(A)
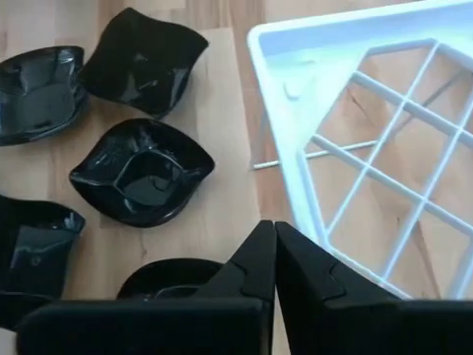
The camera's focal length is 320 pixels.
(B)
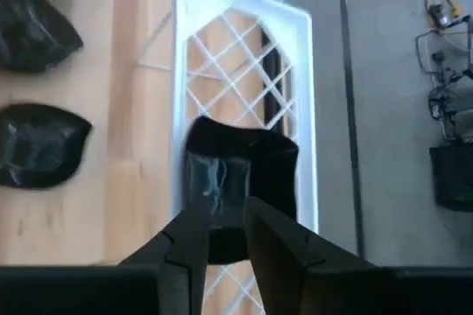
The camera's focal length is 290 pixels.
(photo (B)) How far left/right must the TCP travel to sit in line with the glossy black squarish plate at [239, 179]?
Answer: Right: 1.7 cm.
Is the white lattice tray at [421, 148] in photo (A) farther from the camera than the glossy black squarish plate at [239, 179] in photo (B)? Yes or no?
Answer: Yes.
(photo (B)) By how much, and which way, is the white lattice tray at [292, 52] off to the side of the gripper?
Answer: Right: 7.2 cm.
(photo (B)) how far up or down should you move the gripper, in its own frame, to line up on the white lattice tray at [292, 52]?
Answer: Up: 5.5 cm.
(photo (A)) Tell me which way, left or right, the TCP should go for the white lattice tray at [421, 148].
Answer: Right.
